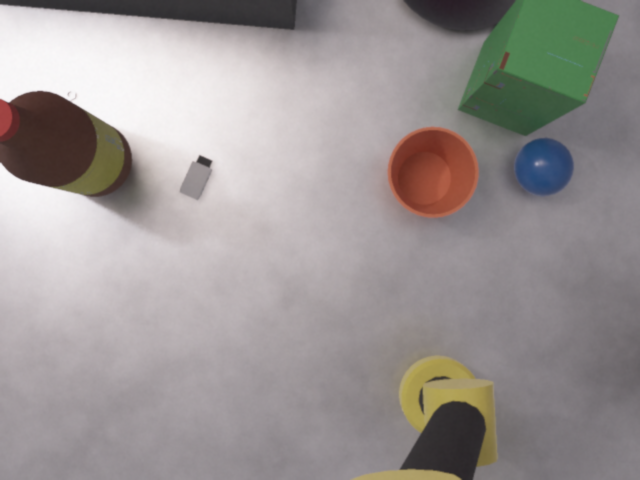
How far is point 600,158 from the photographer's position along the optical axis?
95.2 centimetres

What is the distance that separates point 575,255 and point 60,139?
0.513 meters

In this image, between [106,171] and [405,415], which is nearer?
[106,171]

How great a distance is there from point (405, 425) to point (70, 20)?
1.725 ft

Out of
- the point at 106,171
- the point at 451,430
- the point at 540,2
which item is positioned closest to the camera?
the point at 451,430

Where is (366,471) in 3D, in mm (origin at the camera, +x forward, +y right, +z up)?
(949, 46, -231)

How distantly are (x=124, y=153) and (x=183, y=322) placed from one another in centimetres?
17.7

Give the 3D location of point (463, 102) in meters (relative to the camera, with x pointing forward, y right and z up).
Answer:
(0.915, 0.138, 0.132)

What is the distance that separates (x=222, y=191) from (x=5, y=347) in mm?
267

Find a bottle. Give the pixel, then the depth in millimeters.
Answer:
[61,145], 740 millimeters

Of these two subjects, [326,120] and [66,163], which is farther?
[326,120]

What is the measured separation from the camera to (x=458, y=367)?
3.003ft

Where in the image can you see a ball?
(544, 167)

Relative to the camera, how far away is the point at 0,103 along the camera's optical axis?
65.2cm

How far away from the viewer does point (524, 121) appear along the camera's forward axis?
88.6 centimetres

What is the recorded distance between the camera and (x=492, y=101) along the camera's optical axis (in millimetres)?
855

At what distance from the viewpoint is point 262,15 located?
0.905m

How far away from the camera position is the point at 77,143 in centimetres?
75.6

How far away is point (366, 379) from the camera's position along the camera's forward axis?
3.117 ft
